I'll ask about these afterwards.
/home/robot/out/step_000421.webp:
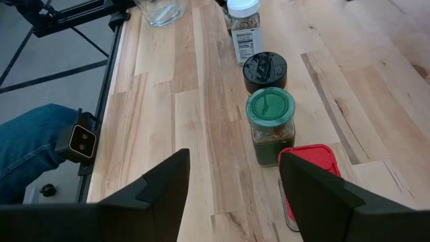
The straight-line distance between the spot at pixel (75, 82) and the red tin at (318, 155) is 2.096 meters.
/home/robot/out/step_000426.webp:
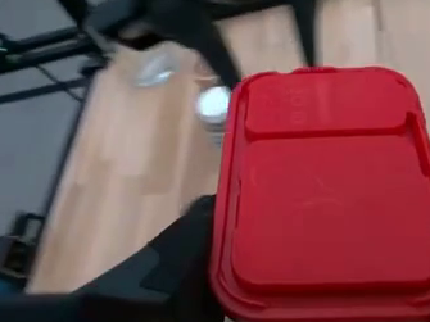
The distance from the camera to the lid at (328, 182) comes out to 0.079 meters.
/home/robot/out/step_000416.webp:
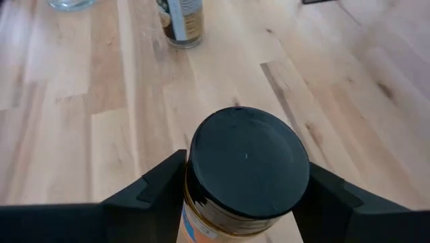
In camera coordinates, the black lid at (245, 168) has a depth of 0.073 meters.
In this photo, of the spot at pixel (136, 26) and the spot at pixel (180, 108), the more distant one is the spot at pixel (136, 26).
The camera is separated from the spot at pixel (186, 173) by 0.092 meters.
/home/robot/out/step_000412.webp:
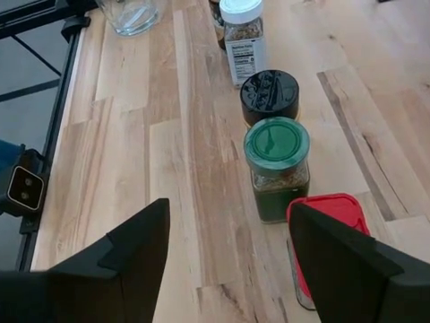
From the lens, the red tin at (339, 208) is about 0.195 meters away.
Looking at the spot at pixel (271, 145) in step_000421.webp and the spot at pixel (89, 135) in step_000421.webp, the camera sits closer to the spot at pixel (271, 145) in step_000421.webp.
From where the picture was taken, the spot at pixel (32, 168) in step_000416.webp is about 0.229 meters away.
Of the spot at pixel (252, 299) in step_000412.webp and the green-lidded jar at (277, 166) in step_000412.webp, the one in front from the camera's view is the green-lidded jar at (277, 166) in step_000412.webp.
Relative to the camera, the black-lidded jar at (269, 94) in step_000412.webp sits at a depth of 0.221 meters.
